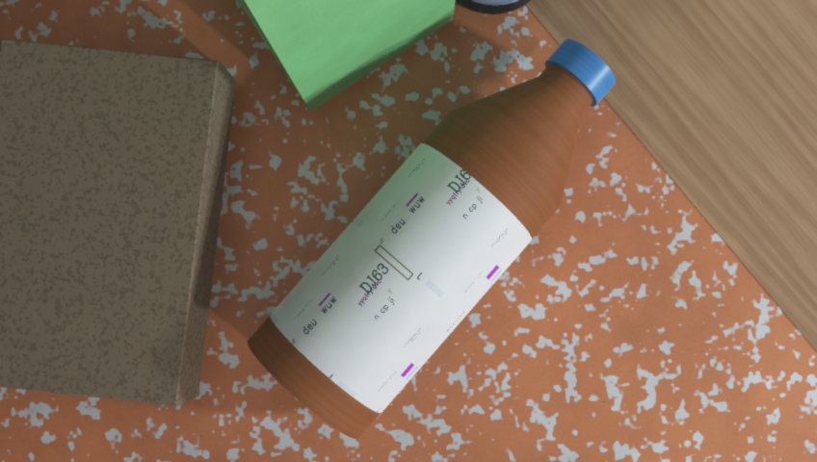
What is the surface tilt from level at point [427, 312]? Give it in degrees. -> 35 degrees
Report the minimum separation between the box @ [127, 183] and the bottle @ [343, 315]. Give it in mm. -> 26mm
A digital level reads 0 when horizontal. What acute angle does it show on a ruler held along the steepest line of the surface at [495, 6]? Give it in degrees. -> 90 degrees
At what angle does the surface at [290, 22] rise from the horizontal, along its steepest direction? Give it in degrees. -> 90 degrees
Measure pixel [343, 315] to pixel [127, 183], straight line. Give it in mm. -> 115mm
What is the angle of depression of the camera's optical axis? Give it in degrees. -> 86 degrees
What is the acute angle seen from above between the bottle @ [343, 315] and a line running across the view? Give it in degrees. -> 49 degrees
